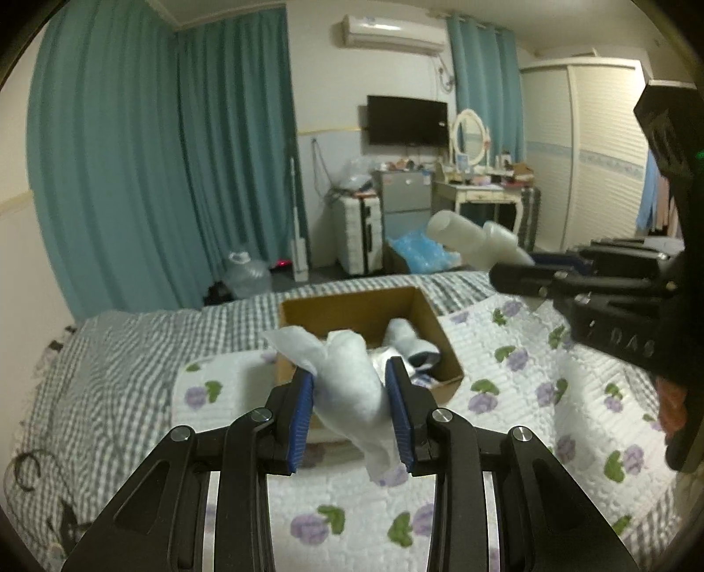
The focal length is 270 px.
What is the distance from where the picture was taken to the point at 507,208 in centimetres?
211.5

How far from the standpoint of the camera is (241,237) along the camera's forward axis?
2.066 m

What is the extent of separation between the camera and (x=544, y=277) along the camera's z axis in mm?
129

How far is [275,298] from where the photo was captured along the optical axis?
58.5cm

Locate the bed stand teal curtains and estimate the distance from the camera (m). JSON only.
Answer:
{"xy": [176, 175], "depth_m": 1.483}

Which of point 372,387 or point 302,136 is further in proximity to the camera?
point 302,136

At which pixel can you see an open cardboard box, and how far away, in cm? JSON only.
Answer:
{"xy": [434, 317], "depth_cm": 35.5}

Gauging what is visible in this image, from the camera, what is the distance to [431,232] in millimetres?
147

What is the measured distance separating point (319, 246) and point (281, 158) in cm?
79.5

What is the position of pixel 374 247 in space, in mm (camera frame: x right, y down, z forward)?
(174, -351, 1911)

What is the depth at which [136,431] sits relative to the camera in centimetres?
25.1

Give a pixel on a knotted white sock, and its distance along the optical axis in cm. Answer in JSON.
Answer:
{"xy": [348, 387], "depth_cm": 9.1}

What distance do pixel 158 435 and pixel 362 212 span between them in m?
1.719

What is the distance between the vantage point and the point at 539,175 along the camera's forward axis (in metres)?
1.985

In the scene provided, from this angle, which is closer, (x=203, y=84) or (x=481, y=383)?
(x=481, y=383)

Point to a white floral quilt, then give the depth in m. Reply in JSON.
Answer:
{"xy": [551, 387], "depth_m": 0.330}

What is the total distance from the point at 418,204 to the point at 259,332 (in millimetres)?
1692

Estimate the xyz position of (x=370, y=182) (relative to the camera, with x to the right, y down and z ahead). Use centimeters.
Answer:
(14.1, -78.1, 175.6)

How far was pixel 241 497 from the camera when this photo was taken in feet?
0.144

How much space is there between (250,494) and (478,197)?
2.249 metres

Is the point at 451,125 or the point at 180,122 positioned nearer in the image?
the point at 180,122

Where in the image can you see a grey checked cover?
(110, 374)
